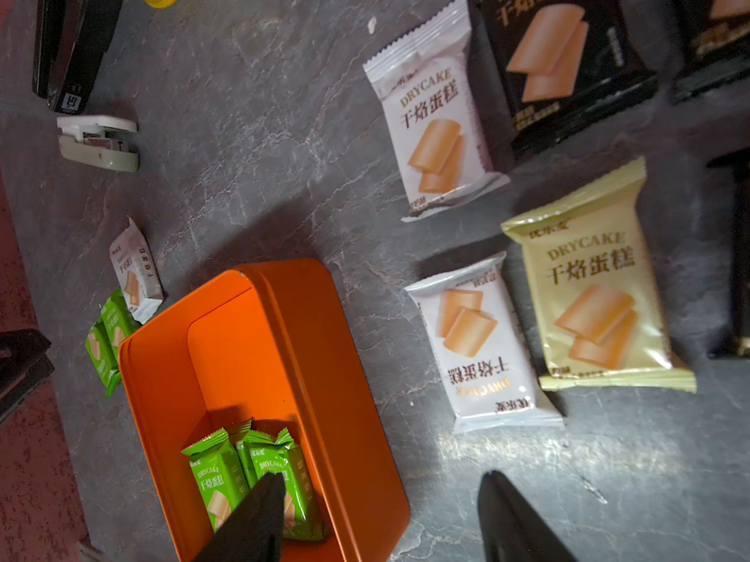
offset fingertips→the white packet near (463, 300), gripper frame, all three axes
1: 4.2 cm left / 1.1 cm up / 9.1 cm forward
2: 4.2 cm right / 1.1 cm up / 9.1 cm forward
2: 4.2 cm right / 1.1 cm up / 9.1 cm forward
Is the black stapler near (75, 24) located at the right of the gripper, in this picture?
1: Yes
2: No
2: No
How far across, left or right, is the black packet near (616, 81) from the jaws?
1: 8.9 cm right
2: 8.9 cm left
1: 8.9 cm right
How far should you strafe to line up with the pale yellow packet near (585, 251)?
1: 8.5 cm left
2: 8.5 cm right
2: 8.5 cm right
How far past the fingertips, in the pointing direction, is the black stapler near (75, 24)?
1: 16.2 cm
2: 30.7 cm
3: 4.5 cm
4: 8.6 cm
2: 30.7 cm
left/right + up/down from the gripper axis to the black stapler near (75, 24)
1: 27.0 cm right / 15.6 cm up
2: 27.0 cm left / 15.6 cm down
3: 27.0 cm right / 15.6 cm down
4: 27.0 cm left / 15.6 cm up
4: 27.0 cm left / 15.6 cm up
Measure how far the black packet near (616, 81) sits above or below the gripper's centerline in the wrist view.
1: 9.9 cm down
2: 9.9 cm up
2: 9.9 cm up
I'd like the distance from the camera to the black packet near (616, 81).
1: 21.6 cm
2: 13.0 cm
2: 13.0 cm
